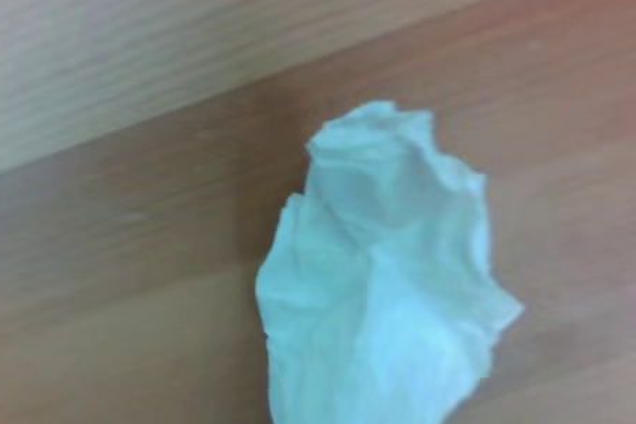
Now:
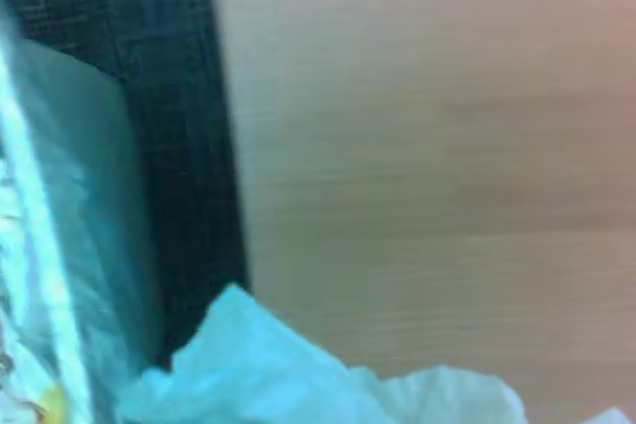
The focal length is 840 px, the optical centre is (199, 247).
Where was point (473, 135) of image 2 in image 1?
out of view
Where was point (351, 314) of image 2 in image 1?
out of view
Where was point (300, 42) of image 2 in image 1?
out of view
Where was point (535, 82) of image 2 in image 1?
out of view
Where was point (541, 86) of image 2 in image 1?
out of view
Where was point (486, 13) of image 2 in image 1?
out of view
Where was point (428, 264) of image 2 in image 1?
out of view
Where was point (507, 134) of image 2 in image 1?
out of view
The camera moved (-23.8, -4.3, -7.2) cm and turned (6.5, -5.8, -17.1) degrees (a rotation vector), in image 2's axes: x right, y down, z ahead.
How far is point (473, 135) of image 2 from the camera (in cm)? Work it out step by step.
Match in image 1: out of view, so can't triangulate
Depth by eye ≈ 27.6 cm
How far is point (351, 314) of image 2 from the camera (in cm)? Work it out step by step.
Match in image 1: out of view, so can't triangulate
Depth by eye ≈ 28.8 cm
